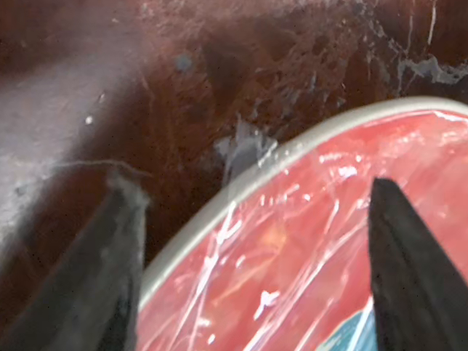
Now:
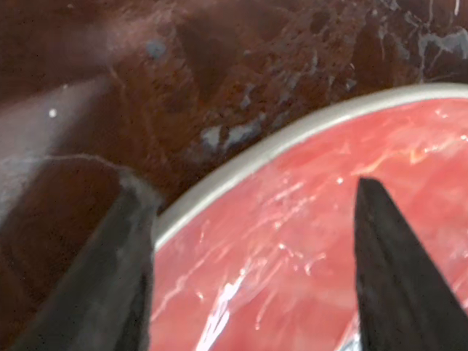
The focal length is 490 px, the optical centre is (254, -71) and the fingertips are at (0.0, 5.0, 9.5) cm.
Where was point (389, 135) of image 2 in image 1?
[374, 146]
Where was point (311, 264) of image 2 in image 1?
[306, 266]
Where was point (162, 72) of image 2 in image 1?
[186, 85]
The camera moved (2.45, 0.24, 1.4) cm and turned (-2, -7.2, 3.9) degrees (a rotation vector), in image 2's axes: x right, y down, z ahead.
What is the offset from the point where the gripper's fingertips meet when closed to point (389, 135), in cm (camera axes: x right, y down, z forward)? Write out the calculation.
In image 1: (374, 146)
Lens distortion: small
Without the rotation = (374, 146) rotated by (2, 7.2, -3.9) degrees = (454, 123)
Parallax in x = 454 - 389 = 65 px
Pixels from centre = 454 - 254 = 200 px
Depth = (focal length * move right - pixels from centre * move ahead) / parallax = (490 * 2.45 - 200 * 1.4) / 65 = (1200.5 - 280) / 65 = 920.5 / 65 = 14.2 cm
Right of the camera ~ 3.9 cm
Down from the camera ~ 5.6 cm
Offset = (right, down, depth) - fingertips = (3.9, 5.6, 14.2) - (0.0, 5.0, 9.5) = (3.9, 0.6, 4.7) cm
Between the fingers? no
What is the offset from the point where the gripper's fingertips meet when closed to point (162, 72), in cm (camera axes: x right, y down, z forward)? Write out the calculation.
In image 1: (186, 85)
Lens distortion: small
Without the rotation = (186, 85) rotated by (2, 7.2, -3.9) degrees = (258, 67)
Parallax in x = 258 - 162 = 96 px
Pixels from centre = 258 - 254 = 4 px
Depth = (focal length * move right - pixels from centre * move ahead) / parallax = (490 * 2.45 - 4 * 1.4) / 96 = (1200.5 - 5.6) / 96 = 1194.9 / 96 = 12.4 cm
Right of the camera ~ -2.3 cm
Down from the camera ~ 3.4 cm
Offset = (right, down, depth) - fingertips = (-2.3, 3.4, 12.4) - (0.0, 5.0, 9.5) = (-2.3, -1.6, 2.9) cm
Between the fingers? no
